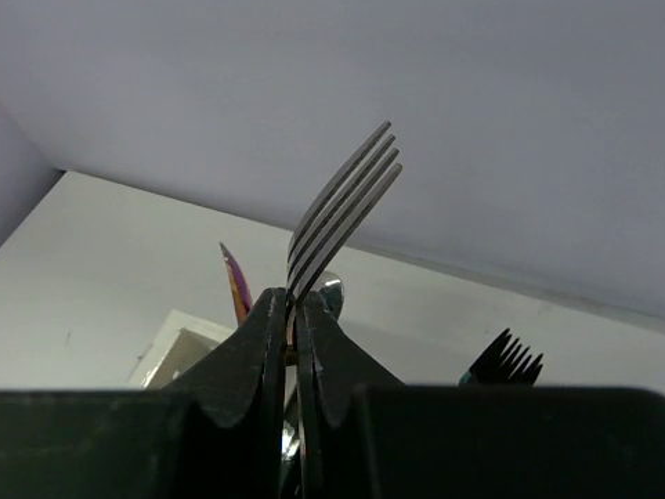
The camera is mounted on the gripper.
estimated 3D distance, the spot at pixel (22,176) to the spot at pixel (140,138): 0.253 metres.
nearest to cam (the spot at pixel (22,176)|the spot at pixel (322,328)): The spot at pixel (322,328).
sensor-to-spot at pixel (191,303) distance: 0.528 metres.
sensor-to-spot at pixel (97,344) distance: 0.524 metres.
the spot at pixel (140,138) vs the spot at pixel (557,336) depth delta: 0.131 metres.
